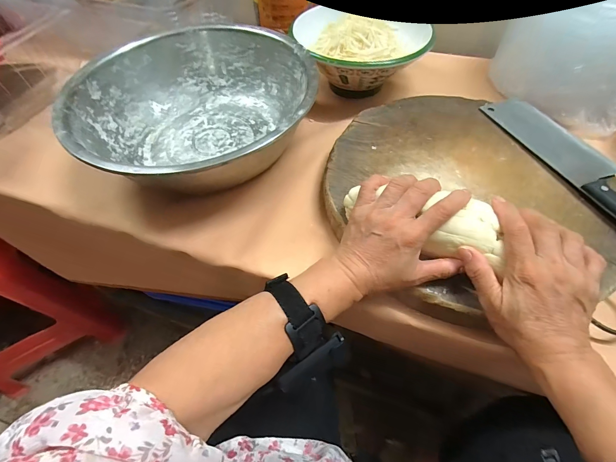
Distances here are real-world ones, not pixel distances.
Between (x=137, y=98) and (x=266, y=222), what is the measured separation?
1.079 ft

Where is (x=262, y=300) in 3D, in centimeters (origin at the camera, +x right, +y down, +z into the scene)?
(-3.9, 6.0, 26.0)

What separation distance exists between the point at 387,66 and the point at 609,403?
447mm

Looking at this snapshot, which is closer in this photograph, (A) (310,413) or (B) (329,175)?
(B) (329,175)

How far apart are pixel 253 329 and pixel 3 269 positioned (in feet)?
2.695

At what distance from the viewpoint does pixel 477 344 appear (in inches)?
11.66

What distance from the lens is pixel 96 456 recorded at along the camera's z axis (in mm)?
152

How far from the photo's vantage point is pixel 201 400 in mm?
206

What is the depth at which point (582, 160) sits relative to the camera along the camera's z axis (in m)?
0.390

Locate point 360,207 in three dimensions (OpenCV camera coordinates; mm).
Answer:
(53, -24, 307)

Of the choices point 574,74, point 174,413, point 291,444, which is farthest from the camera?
point 574,74

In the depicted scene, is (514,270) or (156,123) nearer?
(514,270)

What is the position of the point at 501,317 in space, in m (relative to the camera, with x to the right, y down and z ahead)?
(0.166, 0.074, 0.259)

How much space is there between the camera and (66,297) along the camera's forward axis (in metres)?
0.873

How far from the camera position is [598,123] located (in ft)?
1.541

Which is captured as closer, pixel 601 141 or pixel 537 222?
pixel 537 222

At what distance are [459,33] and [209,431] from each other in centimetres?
82.3

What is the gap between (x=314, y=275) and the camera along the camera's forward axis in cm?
28.8

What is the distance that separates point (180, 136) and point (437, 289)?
1.493ft

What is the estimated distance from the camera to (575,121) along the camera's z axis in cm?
46.8

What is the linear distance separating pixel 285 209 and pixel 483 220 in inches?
9.29

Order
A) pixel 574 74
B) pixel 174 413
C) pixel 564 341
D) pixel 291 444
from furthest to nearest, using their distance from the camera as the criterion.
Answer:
pixel 574 74 → pixel 291 444 → pixel 564 341 → pixel 174 413

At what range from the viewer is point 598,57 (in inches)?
16.59
